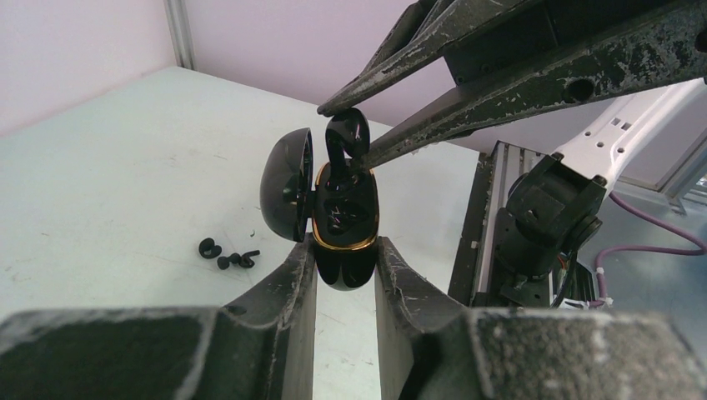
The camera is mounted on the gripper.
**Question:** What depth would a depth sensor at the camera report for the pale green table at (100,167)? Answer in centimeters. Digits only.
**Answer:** 52.2

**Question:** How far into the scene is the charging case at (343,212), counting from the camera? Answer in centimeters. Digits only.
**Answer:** 12.1

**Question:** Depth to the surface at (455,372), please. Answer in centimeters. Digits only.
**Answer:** 4.5

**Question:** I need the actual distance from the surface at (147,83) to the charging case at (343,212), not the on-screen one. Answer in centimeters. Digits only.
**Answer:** 78.0

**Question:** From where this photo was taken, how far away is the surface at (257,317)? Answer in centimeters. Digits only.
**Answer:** 7.0

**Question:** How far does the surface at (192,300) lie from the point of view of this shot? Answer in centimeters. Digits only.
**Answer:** 37.9

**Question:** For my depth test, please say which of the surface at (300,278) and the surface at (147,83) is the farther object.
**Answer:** surface at (147,83)

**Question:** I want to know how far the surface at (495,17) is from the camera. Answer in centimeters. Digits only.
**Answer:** 11.1

